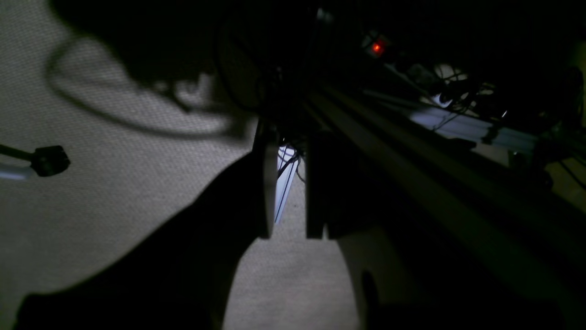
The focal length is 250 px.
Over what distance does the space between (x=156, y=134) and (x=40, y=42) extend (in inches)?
10.05

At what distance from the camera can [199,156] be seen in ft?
2.04

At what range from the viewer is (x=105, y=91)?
520 mm

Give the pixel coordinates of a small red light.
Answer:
(377,47)

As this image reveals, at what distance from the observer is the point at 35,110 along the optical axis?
51.5 centimetres

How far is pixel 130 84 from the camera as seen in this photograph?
52.2 centimetres

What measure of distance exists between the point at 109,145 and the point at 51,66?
18.2cm

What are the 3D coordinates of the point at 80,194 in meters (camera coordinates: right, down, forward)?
(-0.548, 0.068, 0.620)

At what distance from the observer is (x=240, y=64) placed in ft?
1.74

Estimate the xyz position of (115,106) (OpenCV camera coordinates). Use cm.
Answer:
(-39.7, -13.3, 53.6)

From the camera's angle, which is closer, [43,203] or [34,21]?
[34,21]

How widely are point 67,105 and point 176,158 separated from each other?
237 mm

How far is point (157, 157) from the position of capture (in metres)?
0.61

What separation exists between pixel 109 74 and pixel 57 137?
0.20 metres

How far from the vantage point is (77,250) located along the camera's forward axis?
699mm

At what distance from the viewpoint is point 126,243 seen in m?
0.71

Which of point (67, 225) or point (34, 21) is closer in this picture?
point (34, 21)
